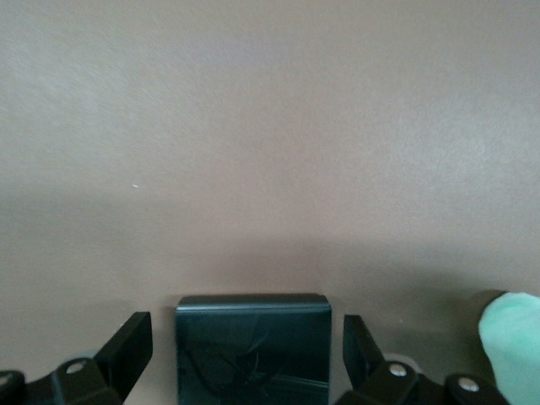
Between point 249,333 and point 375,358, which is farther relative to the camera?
point 249,333

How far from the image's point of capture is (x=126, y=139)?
156mm

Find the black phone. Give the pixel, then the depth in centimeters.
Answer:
(252, 351), 15.5 centimeters

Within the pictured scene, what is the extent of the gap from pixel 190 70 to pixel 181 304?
11.2cm

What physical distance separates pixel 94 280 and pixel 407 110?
17.7 centimetres

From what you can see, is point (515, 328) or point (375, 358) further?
point (515, 328)

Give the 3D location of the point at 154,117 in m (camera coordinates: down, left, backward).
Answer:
(-0.041, 0.056, -0.156)

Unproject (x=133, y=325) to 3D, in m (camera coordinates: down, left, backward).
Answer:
(0.050, 0.057, -0.135)

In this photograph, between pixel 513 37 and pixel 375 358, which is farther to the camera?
pixel 513 37

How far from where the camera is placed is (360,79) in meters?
0.16

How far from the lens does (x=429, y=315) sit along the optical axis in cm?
16.9

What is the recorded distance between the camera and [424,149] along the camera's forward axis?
0.16 meters

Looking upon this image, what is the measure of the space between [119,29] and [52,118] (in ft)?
0.17

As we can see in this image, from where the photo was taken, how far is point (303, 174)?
0.16m

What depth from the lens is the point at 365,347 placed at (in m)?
0.12

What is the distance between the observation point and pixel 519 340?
0.473ft

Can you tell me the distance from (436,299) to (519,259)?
4.8 centimetres

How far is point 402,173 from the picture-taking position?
16.3 centimetres
